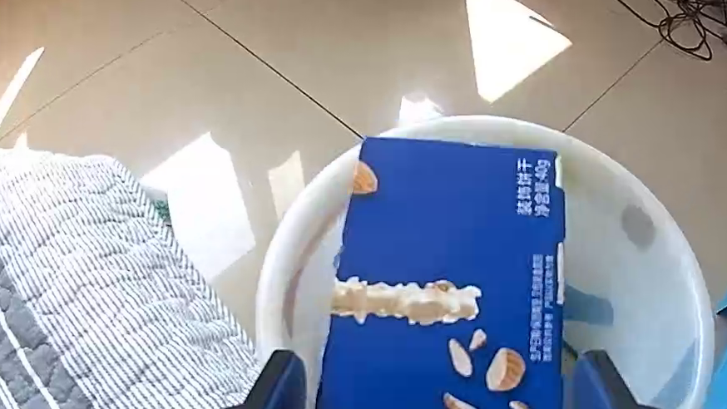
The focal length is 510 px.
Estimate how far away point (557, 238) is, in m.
0.122
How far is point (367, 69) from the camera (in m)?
0.709
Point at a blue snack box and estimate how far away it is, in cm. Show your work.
Location: (443, 345)
Opposite edges: (332, 305), (562, 320)
Size in pixels = sqrt((562 - 332)**2 + (320 - 305)**2) = 230 px
True size ~ 5.3 cm
Depth = focal length * true size / size in pixels = 510 * 5.3 / 230 = 11.8 cm
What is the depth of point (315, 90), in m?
0.676
